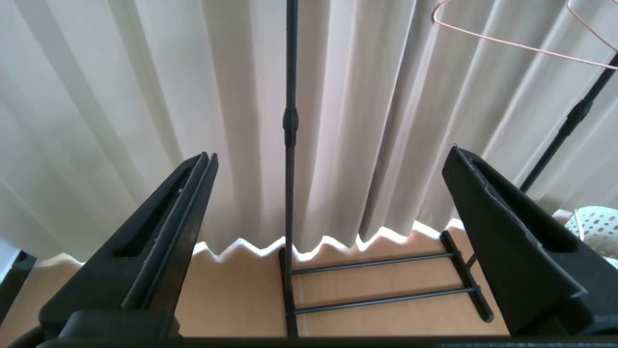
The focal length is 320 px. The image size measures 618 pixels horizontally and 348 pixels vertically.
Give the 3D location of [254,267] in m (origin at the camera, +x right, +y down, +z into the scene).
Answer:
(-0.223, 0.402, 1.363)

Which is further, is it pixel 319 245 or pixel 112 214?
pixel 319 245

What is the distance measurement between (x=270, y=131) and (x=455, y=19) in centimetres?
58.3

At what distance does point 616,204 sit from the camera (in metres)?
1.568

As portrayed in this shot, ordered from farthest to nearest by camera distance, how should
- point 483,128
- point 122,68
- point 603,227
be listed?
point 603,227
point 483,128
point 122,68

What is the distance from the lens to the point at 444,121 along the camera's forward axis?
1005 millimetres

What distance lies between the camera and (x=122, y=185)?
106.8cm

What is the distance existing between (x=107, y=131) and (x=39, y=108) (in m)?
0.165

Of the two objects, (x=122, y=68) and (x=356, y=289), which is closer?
(x=122, y=68)

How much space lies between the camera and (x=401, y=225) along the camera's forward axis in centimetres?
141.3

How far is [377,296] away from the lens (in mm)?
1276

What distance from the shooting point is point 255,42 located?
766 mm

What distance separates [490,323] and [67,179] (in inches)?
63.26

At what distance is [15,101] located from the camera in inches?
32.10

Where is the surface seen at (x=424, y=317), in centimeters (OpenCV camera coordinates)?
(46.2, 56.0, 122.5)

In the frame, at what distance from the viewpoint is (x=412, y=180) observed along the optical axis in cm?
122.1

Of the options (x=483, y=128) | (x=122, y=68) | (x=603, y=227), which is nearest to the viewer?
(x=122, y=68)

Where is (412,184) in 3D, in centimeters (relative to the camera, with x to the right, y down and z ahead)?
(41.5, 3.9, 122.9)

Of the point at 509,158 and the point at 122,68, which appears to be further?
the point at 509,158

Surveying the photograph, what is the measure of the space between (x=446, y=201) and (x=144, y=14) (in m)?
1.261

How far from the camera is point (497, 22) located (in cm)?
83.7

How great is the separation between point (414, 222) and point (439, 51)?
2.878 feet

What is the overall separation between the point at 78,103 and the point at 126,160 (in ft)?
0.706
